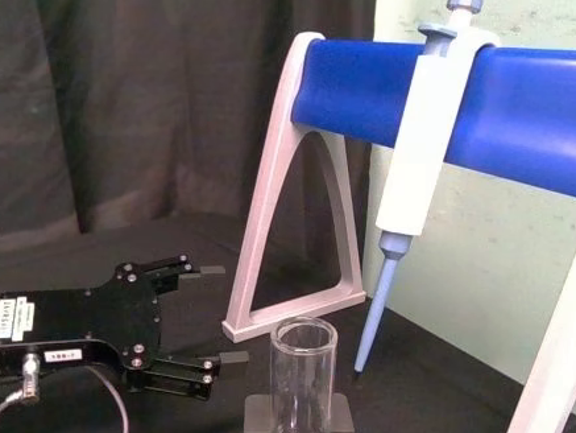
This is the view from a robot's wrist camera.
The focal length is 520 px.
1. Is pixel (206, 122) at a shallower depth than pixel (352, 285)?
nope
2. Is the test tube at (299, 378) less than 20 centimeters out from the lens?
yep
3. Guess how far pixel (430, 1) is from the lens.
78.8 centimeters
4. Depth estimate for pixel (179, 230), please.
74.5 centimeters
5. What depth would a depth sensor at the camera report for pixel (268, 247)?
69.5 centimeters
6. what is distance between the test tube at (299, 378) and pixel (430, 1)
76.7 centimeters
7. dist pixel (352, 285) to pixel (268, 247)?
15.9 centimeters
